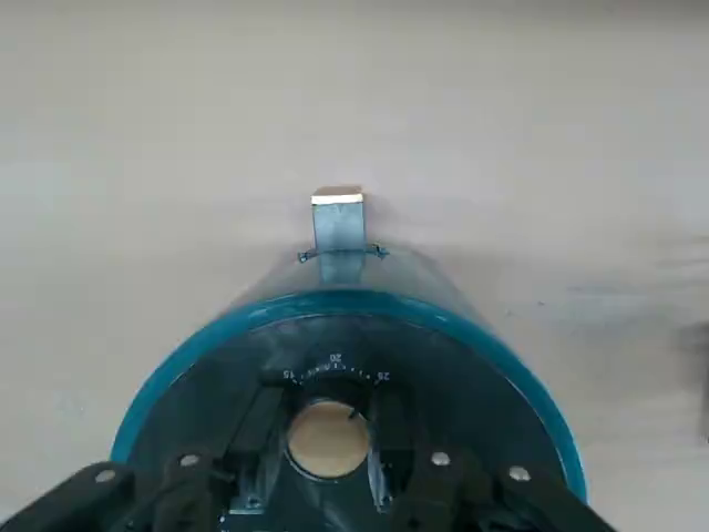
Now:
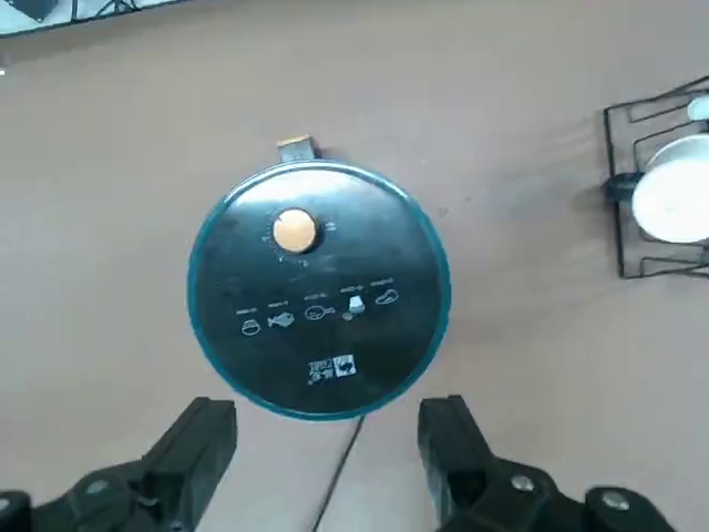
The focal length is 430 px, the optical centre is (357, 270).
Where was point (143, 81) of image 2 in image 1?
[140, 49]
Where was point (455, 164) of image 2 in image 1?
[536, 257]
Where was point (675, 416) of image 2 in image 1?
out of view
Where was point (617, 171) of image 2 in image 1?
out of view
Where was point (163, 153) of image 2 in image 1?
[148, 153]
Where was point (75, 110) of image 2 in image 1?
[36, 65]
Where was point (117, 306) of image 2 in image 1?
[44, 341]
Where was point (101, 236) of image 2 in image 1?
[39, 244]
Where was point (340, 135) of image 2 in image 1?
[394, 185]
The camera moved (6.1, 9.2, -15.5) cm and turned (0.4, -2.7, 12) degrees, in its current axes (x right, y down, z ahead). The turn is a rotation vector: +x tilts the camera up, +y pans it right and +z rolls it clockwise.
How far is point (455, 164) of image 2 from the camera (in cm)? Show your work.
In image 1: (536, 257)
Lens distortion: small
Corrected for the turn = (536, 257) rotated by (-0.4, 2.7, -12) degrees = (554, 220)
Parallax in x = 554 - 455 = 99 px
Pixels from centre = 554 - 357 = 197 px
Depth = (focal length * move right - pixels from centre * move ahead) / parallax = (430 * 6.1 - 197 * (-15.5)) / 99 = (2623 - (-3053.5)) / 99 = 5676.5 / 99 = 57.3 cm
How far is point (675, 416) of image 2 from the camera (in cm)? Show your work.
In image 1: out of view, so can't triangulate
Estimated depth ≈ 59.7 cm
